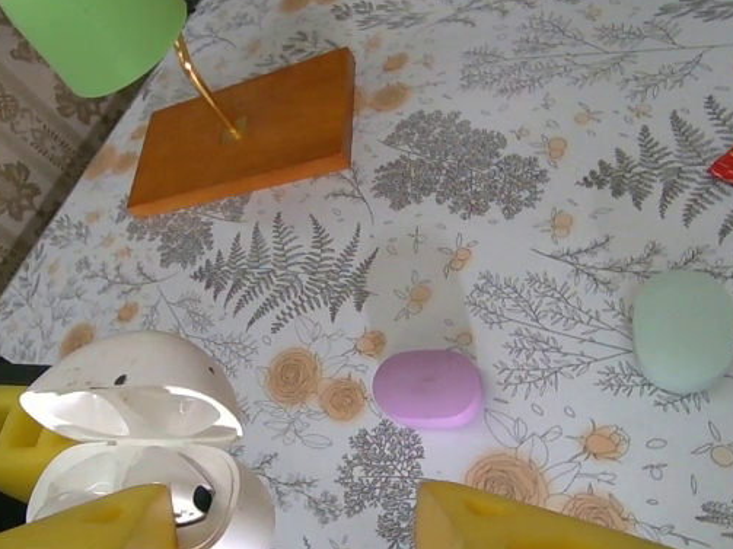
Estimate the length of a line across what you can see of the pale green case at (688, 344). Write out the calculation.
True size ≈ 6.0 cm
Edges: (671, 270), (699, 390)
Apparent size = √((699 − 671)² + (390 − 270)²) = 123 px
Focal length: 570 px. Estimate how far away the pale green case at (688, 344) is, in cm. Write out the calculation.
Depth = focal length × true size ÷ apparent size = 570 × 6.0 ÷ 123 = 27.8 cm
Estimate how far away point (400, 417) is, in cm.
31.0
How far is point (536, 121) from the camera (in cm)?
38.4
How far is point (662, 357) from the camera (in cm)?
26.5
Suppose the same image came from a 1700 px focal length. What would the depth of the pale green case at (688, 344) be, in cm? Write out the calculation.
Depth = focal length × true size ÷ apparent size = 1700 × 6.0 ÷ 123 = 82.9 cm
